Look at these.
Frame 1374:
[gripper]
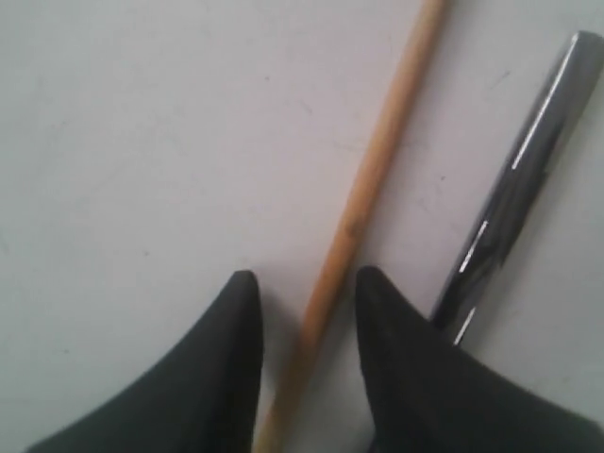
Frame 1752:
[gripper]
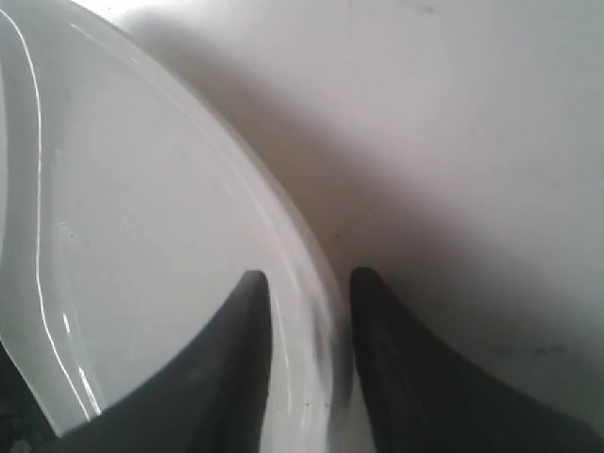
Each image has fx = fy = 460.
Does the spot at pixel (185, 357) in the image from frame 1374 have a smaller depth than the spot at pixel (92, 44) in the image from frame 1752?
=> Yep.
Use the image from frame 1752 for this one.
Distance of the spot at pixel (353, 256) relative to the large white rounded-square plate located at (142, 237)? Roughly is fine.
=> 11 centimeters.
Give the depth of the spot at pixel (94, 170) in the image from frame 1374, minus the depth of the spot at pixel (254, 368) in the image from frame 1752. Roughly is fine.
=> 2 centimeters.
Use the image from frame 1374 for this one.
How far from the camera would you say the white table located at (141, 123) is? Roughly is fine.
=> 13 centimeters.
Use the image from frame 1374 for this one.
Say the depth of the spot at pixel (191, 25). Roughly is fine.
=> 12 centimeters.
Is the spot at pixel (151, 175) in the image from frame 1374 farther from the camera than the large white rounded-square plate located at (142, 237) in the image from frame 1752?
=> Nope.
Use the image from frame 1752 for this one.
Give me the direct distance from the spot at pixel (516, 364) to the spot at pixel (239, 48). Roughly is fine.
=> 12 centimeters.
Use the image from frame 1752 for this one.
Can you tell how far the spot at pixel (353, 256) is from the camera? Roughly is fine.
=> 12 centimeters.
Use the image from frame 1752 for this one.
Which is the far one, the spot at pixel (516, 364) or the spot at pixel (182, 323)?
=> The spot at pixel (182, 323).
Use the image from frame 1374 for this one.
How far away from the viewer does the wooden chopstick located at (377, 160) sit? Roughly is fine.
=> 12 centimeters.
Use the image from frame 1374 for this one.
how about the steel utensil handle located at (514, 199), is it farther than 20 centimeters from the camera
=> Nope.
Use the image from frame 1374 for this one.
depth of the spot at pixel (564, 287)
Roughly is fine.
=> 13 centimeters.
